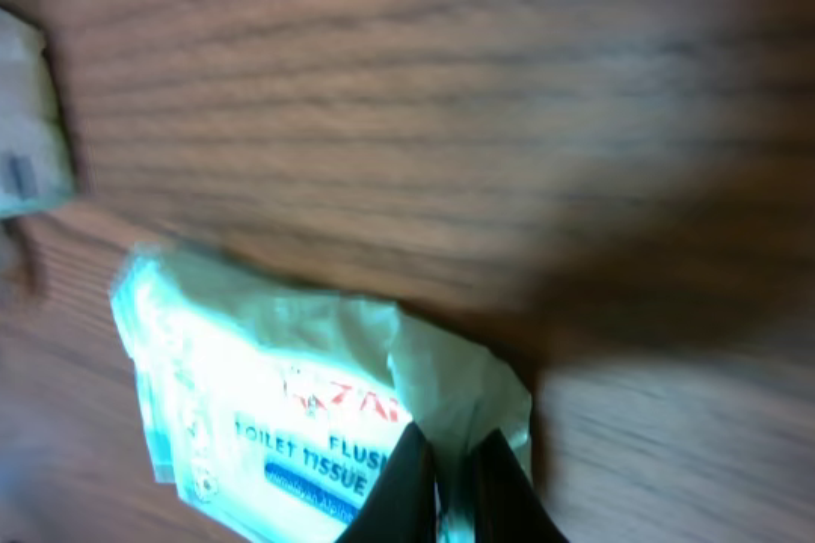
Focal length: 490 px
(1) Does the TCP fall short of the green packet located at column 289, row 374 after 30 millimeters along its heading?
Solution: No
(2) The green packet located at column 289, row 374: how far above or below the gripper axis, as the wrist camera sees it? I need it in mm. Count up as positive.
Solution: 4
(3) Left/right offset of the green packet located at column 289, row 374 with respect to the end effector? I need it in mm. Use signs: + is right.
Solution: -40
